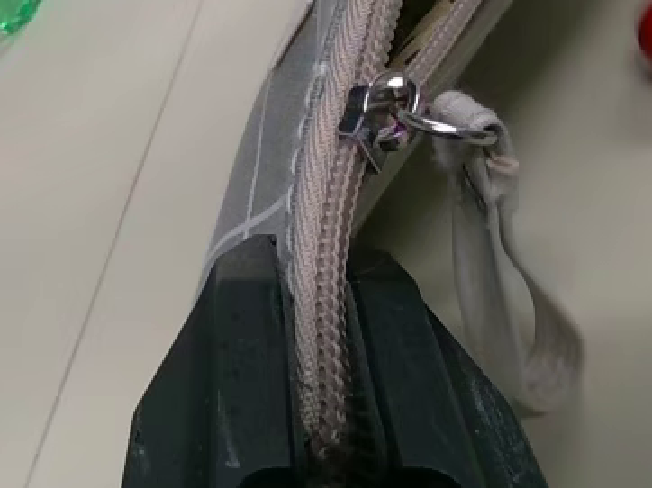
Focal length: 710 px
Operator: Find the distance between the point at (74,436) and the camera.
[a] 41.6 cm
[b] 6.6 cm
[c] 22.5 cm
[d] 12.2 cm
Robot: c
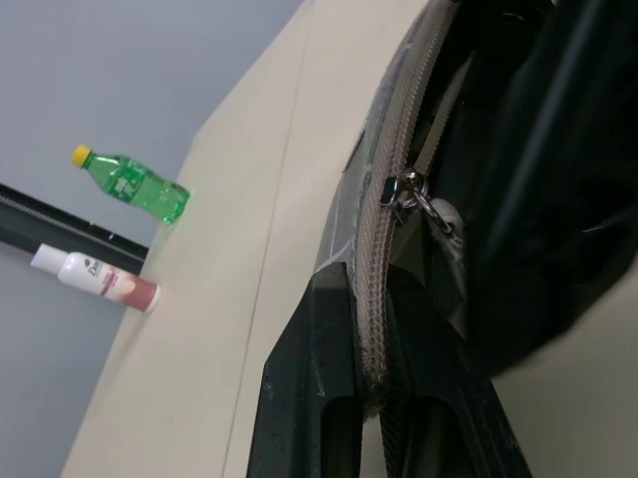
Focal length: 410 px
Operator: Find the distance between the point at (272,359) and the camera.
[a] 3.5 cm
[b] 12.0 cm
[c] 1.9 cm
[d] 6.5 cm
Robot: d
